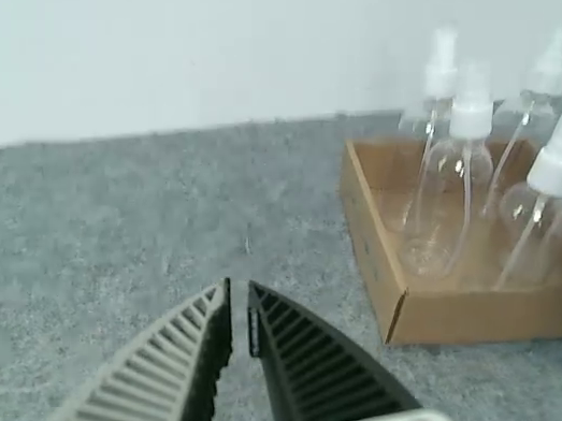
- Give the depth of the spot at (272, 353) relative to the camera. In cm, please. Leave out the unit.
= 9.8
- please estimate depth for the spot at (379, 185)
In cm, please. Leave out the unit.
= 47.1
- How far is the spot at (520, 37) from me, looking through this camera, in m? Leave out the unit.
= 0.597
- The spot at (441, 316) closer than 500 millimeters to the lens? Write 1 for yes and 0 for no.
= 1
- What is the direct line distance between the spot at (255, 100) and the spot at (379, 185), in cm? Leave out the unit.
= 21.0
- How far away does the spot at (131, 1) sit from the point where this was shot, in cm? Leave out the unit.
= 51.7
